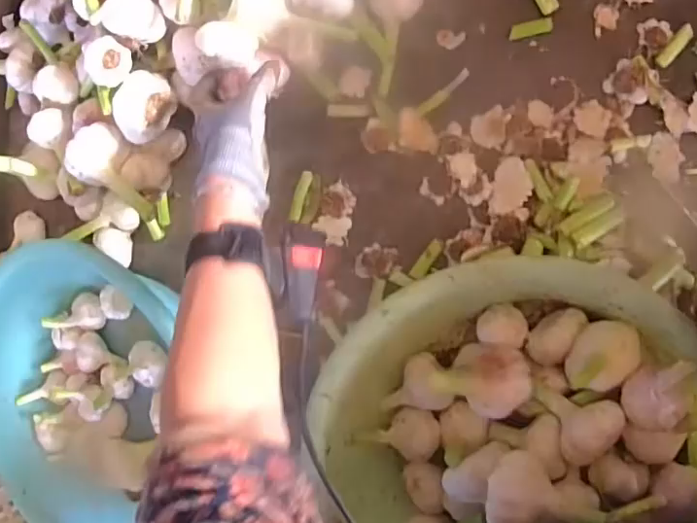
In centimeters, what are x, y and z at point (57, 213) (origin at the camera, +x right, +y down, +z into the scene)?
(-40.1, -5.5, 75.4)

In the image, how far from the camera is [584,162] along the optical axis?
0.474 meters

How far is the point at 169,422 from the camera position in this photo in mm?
325

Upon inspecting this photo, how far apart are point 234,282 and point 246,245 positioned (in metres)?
0.034

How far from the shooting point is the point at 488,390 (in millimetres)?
461

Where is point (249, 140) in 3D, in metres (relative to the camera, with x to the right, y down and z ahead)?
(-0.080, -0.095, 0.467)

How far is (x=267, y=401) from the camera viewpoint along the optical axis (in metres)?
0.348

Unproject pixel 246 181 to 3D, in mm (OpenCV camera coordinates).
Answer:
(-79, -61, 455)

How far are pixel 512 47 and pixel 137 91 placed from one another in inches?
14.32

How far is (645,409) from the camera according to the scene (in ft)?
1.328

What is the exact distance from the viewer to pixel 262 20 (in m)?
0.511

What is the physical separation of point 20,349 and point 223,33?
466 mm

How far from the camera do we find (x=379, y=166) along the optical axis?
566 mm

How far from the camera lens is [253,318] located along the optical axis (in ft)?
1.285

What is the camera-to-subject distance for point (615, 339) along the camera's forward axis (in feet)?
1.421
